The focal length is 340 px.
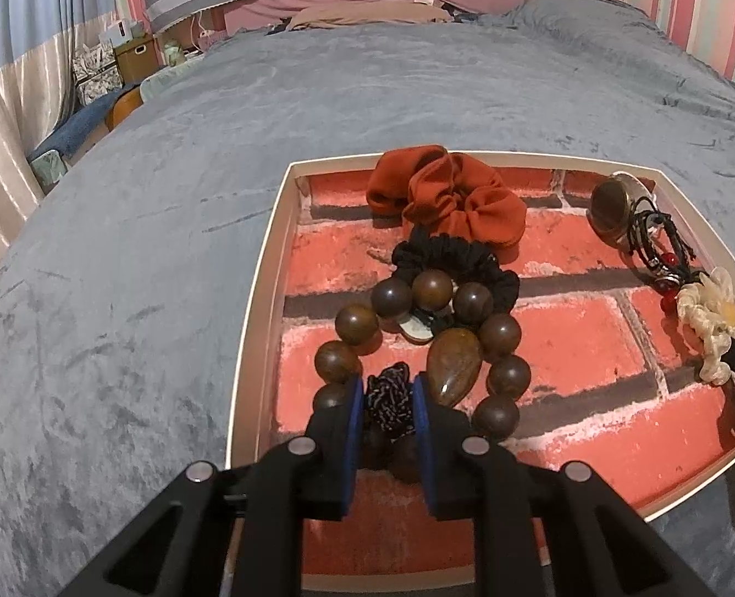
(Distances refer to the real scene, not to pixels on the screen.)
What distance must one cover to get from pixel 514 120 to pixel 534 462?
359 mm

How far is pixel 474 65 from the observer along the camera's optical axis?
0.490 meters

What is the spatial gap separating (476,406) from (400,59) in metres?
0.638

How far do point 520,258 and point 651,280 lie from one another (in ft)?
0.342

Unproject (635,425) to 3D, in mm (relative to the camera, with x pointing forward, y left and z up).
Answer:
(120, -132, -65)

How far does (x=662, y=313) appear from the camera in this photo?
157 millimetres

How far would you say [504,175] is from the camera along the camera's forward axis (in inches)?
9.09

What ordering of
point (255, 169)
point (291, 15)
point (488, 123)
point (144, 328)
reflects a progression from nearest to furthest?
1. point (144, 328)
2. point (255, 169)
3. point (488, 123)
4. point (291, 15)

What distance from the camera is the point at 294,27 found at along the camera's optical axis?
948 millimetres

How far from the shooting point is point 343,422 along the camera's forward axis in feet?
0.292

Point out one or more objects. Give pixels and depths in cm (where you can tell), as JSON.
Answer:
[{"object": "shallow tray", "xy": [261, 284], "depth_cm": 15.9}, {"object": "grey bedspread", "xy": [111, 262], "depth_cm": 23.0}, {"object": "wooden bead bracelet", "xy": [429, 290]}]

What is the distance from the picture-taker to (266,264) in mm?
168

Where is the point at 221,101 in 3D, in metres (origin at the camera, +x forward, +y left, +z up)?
(0.457, 0.248, 0.324)

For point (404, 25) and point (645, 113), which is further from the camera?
point (404, 25)

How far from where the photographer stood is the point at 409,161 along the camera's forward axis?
0.574 ft

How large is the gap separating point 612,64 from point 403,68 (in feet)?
2.021

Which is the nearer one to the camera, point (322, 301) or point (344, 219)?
point (322, 301)

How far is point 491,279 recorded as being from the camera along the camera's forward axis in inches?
6.51
